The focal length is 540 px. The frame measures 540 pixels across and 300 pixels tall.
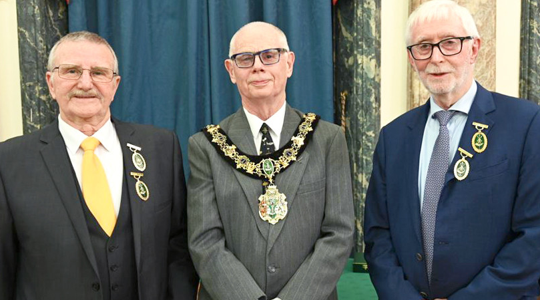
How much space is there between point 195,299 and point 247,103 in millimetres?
808

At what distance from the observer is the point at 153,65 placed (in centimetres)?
388

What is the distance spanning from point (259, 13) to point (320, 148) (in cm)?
206

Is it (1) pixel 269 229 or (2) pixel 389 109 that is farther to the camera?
(2) pixel 389 109

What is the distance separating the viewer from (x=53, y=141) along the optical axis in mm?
1940

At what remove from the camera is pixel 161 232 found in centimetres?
201

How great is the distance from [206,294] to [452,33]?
1.31 metres

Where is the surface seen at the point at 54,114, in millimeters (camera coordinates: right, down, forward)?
(-1519, -249, 3765)

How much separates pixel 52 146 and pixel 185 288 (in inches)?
28.9

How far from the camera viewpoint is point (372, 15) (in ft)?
11.9

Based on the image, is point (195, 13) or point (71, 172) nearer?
point (71, 172)

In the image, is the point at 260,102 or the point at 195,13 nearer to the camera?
the point at 260,102

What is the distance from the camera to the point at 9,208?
1847 millimetres

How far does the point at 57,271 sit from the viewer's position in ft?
6.04

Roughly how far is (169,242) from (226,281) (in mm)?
368

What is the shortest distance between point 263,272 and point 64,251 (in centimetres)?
69

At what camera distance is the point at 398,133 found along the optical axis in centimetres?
214

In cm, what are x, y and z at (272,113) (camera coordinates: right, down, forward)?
(1, -14, 209)

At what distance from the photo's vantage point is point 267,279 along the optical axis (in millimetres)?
1927

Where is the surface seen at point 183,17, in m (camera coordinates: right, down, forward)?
(-0.62, -0.95, 3.86)

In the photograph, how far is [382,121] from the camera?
377 centimetres
